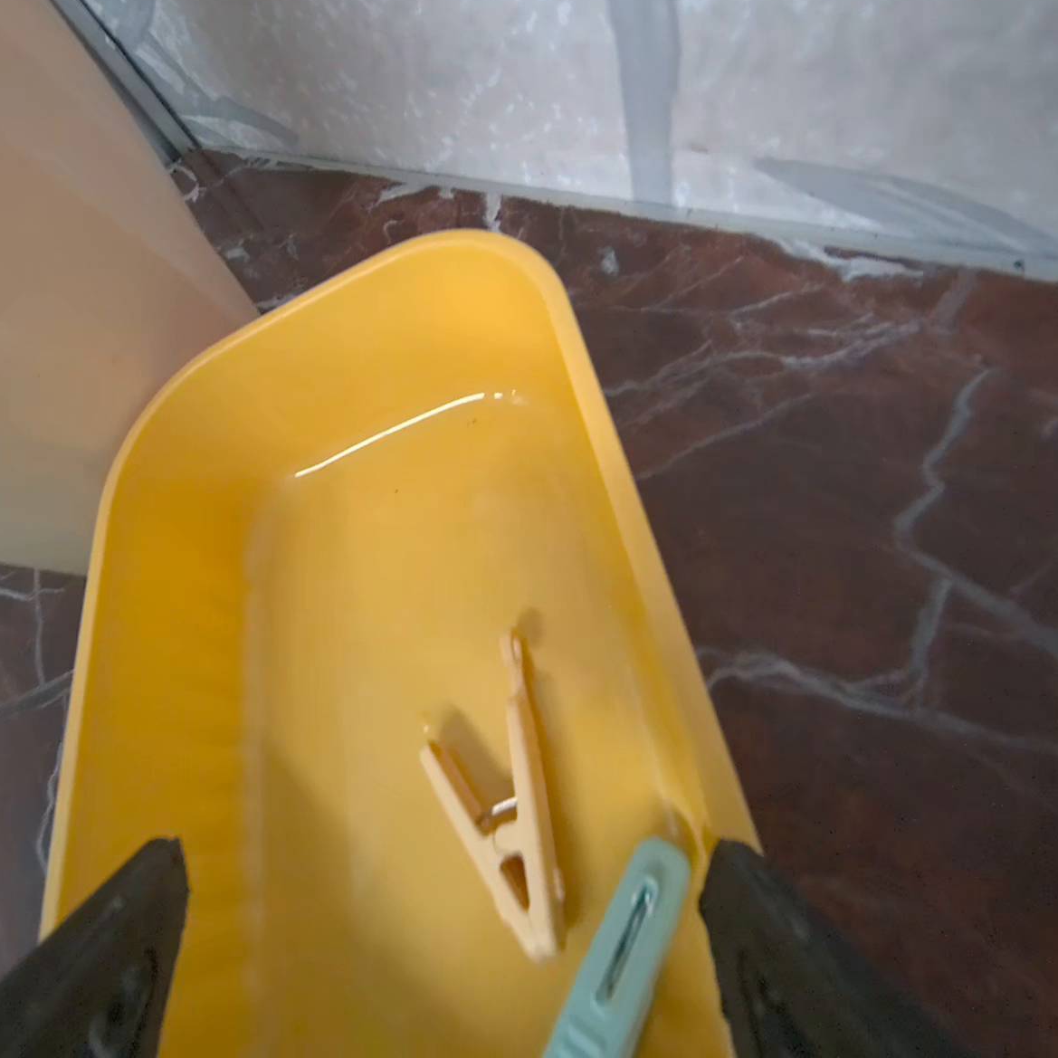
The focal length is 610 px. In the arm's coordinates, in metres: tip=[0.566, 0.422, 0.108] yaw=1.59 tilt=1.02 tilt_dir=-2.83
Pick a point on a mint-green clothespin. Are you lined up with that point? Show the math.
Mint-green clothespin: pixel (626, 941)
Going straight down, the gripper lands at: (567, 871)
Error right in the picture ≈ 0.014 m
Error up in the picture ≈ -0.013 m
Picture right, in the arm's axes = (cos(yaw), sin(yaw)) = (cos(1.59), sin(1.59)) = (-0.019, 1.000)
Picture up, in the arm's axes = (-sin(yaw), cos(yaw)) = (-1.000, -0.019)
Move = error right * picture right + error up * picture up = 0.014 * (-0.019, 1.000) + (-0.013) * (-1.000, -0.019) = (0.013, 0.014) m
Goal = tip + move = (0.566, 0.422) + (0.013, 0.014) = (0.579, 0.436) m
Length of the move = sqrt(0.013^2 + 0.014^2) = 0.019 m
Lined up (within 0.02 m)? 0.019 < 0.02, so yes
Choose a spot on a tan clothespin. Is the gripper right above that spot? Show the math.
Tan clothespin: pixel (532, 800)
Going straight down, the gripper lands at: (567, 871)
Error right in the picture ≈ -0.007 m
Error up in the picture ≈ 0.014 m
Picture right, in the arm's axes = (cos(yaw), sin(yaw)) = (cos(1.59), sin(1.59)) = (-0.019, 1.000)
Picture up, in the arm's axes = (-sin(yaw), cos(yaw)) = (-1.000, -0.019)
Move = error right * picture right + error up * picture up = -0.007 * (-0.019, 1.000) + 0.014 * (-1.000, -0.019) = (-0.014, -0.007) m
Goal = tip + move = (0.566, 0.422) + (-0.014, -0.007) = (0.552, 0.415) m
Length of the move = sqrt((-0.014)^2 + (-0.007)^2) = 0.016 m
Lined up (within 0.02 m)? 0.016 < 0.02, so yes
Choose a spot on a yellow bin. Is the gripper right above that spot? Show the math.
Yellow bin: pixel (363, 536)
Going straight down, the gripper lands at: (567, 871)
Error right in the picture ≈ -0.070 m
Error up in the picture ≈ 0.102 m
Picture right, in the arm's axes = (cos(yaw), sin(yaw)) = (cos(1.59), sin(1.59)) = (-0.019, 1.000)
Picture up, in the arm's axes = (-sin(yaw), cos(yaw)) = (-1.000, -0.019)
Move = error right * picture right + error up * picture up = -0.070 * (-0.019, 1.000) + 0.102 * (-1.000, -0.019) = (-0.101, -0.072) m
Goal = tip + move = (0.566, 0.422) + (-0.101, -0.072) = (0.465, 0.350) m
Length of the move = sqrt((-0.101)^2 + (-0.072)^2) = 0.124 m
Lined up (within 0.02 m)? 0.124 >= 0.02, so no
